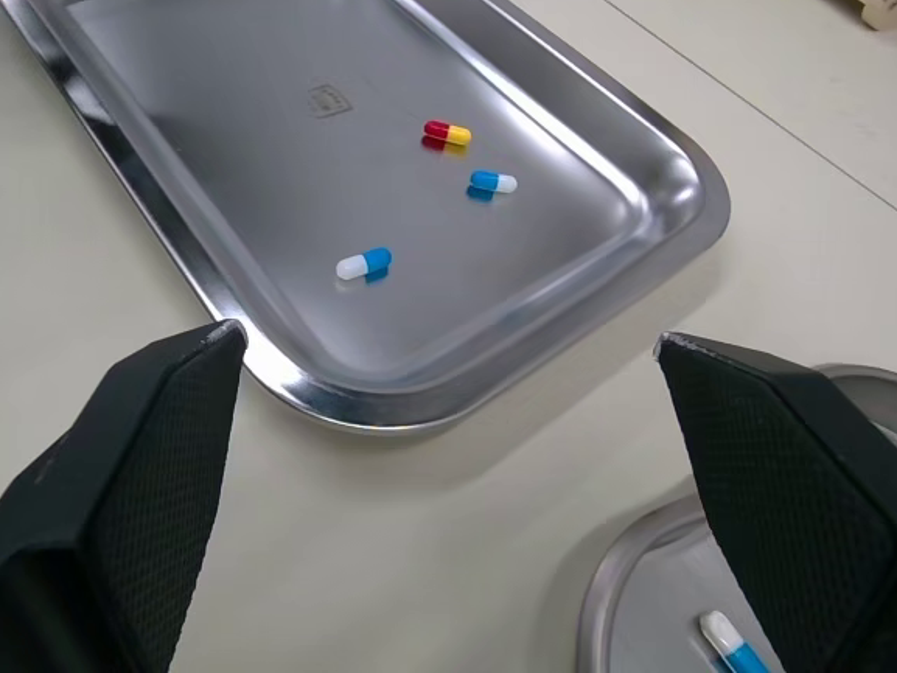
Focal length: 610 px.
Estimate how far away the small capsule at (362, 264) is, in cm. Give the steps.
Actual span ≈ 2.0 cm
Opposite edges: (336, 273), (391, 255)
Span in the image = √((391 − 336)² + (273 − 255)²) = 58 px
Distance = focal length × actual span / span in the image = 610 × 2.0 / 58 = 21.0 cm
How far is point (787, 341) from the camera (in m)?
0.233
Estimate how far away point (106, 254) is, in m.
0.206
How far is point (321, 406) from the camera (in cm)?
15.7
